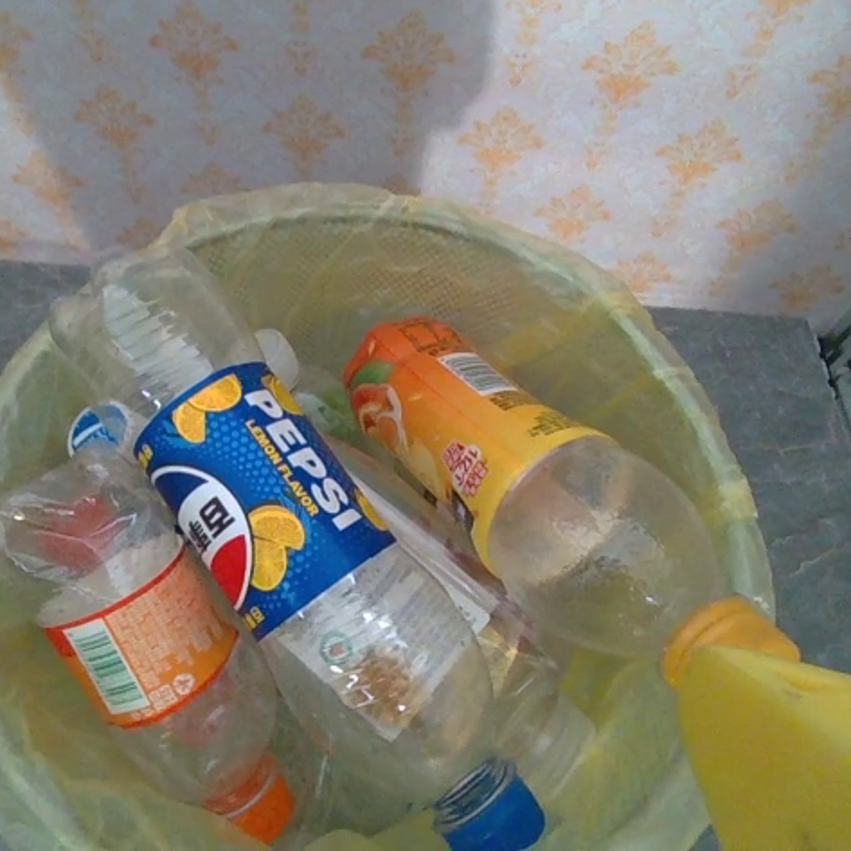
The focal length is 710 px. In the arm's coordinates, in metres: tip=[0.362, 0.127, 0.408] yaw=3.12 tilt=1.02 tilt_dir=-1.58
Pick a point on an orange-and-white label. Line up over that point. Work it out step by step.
Orange-and-white label: pixel (146, 653)
Where the gripper would land: (344, 780)
Gap right in the image ~ -0.062 m
Gap up in the image ~ 0.034 m
Image right, in the arm's axes = (cos(yaw), sin(yaw)) = (cos(3.12), sin(3.12)) = (-1.000, 0.022)
Image up, in the arm's axes = (-sin(yaw), cos(yaw)) = (-0.022, -1.000)
Move = gap right * image right + gap up * image up = -0.062 * (-1.000, 0.022) + 0.034 * (-0.022, -1.000) = (0.061, -0.035) m
Goal = tip + move = (0.362, 0.127) + (0.061, -0.035) = (0.423, 0.092) m
Distance to move = sqrt(0.061**2 + (-0.035)**2) = 0.070 m
Already lined up (within 0.02 m)? 0.070 >= 0.02, so no
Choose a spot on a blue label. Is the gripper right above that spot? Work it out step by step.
Blue label: pixel (261, 499)
Where the gripper would land: (344, 780)
Gap right in the image ~ -0.025 m
Gap up in the image ~ 0.072 m
Image right, in the arm's axes = (cos(yaw), sin(yaw)) = (cos(3.12), sin(3.12)) = (-1.000, 0.022)
Image up, in the arm's axes = (-sin(yaw), cos(yaw)) = (-0.022, -1.000)
Move = gap right * image right + gap up * image up = -0.025 * (-1.000, 0.022) + 0.072 * (-0.022, -1.000) = (0.023, -0.073) m
Goal = tip + move = (0.362, 0.127) + (0.023, -0.073) = (0.385, 0.054) m
Distance to move = sqrt(0.023**2 + (-0.073)**2) = 0.077 m
Lined up (within 0.02 m)? 0.077 >= 0.02, so no
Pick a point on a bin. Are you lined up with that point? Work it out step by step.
Bin: pixel (321, 261)
Where the gripper would land: (344, 780)
Gap right in the image ~ -0.008 m
Gap up in the image ~ 0.202 m
Image right, in the arm's axes = (cos(yaw), sin(yaw)) = (cos(3.12), sin(3.12)) = (-1.000, 0.022)
Image up, in the arm's axes = (-sin(yaw), cos(yaw)) = (-0.022, -1.000)
Move = gap right * image right + gap up * image up = -0.008 * (-1.000, 0.022) + 0.202 * (-0.022, -1.000) = (0.004, -0.202) m
Goal = tip + move = (0.362, 0.127) + (0.004, -0.202) = (0.366, -0.075) m
Distance to move = sqrt(0.004**2 + (-0.202)**2) = 0.202 m
Lined up (within 0.02 m)? 0.202 >= 0.02, so no
